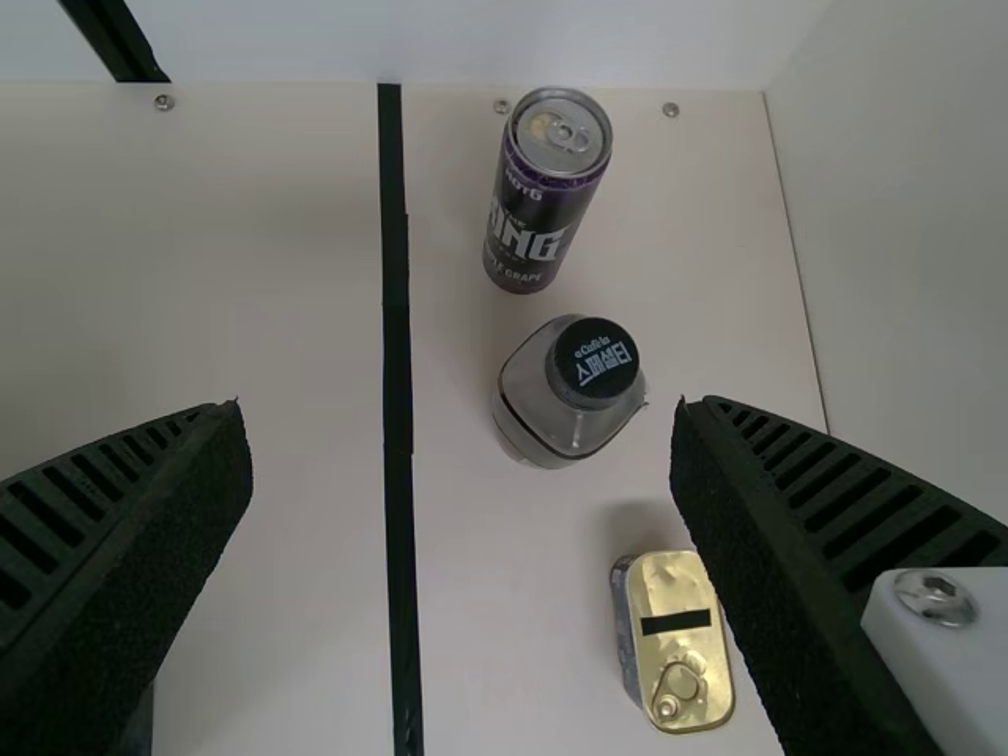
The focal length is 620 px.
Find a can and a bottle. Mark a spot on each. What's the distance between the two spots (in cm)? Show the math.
Can: pixel (558, 133), depth ≈ 31.5 cm
Bottle: pixel (572, 385), depth ≈ 26.9 cm
Gap in the image plane ≈ 12.8 cm
Depth gap = 31.5 - 26.9 = 4.6 cm
Total distance = sqrt(gap in the image plane^2 + depth gap^2) = sqrt(12.8^2 + 4.6^2) = 13.6 cm
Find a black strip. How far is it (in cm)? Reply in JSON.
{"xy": [100, 30], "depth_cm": 41.8}
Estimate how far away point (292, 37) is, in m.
0.43
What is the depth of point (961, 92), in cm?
33.7
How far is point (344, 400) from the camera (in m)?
0.42
